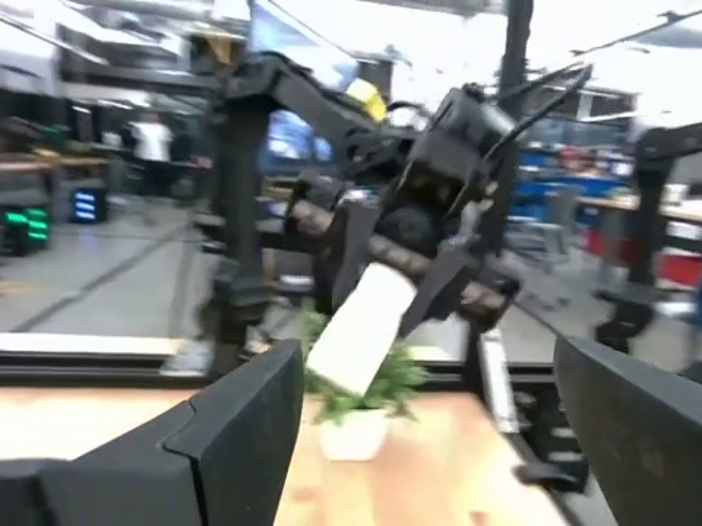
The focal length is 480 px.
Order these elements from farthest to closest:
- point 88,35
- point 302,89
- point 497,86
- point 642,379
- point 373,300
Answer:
point 88,35 → point 497,86 → point 302,89 → point 373,300 → point 642,379

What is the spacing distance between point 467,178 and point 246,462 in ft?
0.943

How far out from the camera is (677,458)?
0.064 meters

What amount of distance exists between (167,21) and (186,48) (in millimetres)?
313

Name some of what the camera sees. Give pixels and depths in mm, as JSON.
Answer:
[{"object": "held bottle", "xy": [360, 328], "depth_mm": 281}, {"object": "plant", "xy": [391, 383], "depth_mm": 494}]

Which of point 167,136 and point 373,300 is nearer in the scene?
point 373,300

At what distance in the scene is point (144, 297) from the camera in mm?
3683

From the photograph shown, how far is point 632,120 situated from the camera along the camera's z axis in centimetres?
454.6

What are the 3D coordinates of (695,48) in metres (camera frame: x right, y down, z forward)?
(3.285, -2.046, 4.279)

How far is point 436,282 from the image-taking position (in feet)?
1.050

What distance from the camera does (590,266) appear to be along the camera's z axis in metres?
4.515

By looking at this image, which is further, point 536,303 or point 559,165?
point 559,165

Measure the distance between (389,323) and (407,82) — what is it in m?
5.288

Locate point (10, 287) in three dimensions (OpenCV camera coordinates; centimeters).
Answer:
(-253.6, 18.2, 368.5)

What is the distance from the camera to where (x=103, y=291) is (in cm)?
376.4

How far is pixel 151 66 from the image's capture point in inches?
203.41

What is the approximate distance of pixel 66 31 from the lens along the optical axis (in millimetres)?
5004

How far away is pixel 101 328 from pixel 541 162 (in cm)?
415.9
